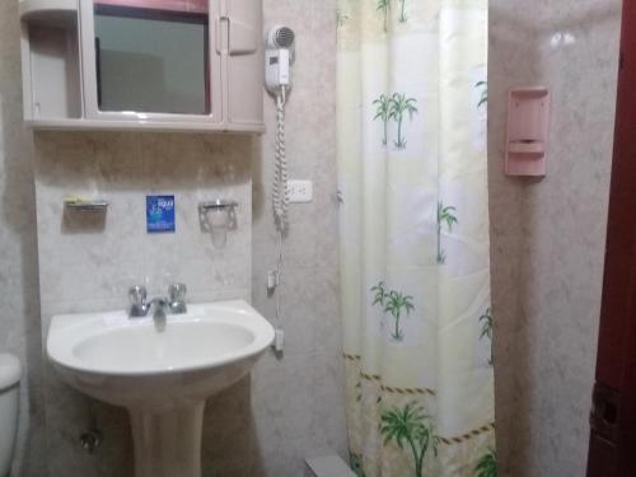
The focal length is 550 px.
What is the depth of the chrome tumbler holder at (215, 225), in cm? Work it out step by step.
Edges: (217, 198), (217, 247)
Actual size ≈ 14.6 cm
Size in the image = 247 - 198 = 49 px
Distance = focal length × actual size / size in the image = 550 × 14.6 / 49 = 163.9 cm
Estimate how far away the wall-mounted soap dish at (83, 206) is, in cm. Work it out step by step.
Edges: (63, 204), (108, 206)
Actual size ≈ 12.2 cm
Size in the image = √((108 - 63)² + (206 - 204)²) = 45 px
Distance = focal length × actual size / size in the image = 550 × 12.2 / 45 = 149.1 cm
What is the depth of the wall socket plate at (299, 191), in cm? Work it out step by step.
Edges: (286, 191), (313, 191)
Actual size ≈ 9.0 cm
Size in the image = 313 - 286 = 27 px
Distance = focal length × actual size / size in the image = 550 × 9.0 / 27 = 183.3 cm
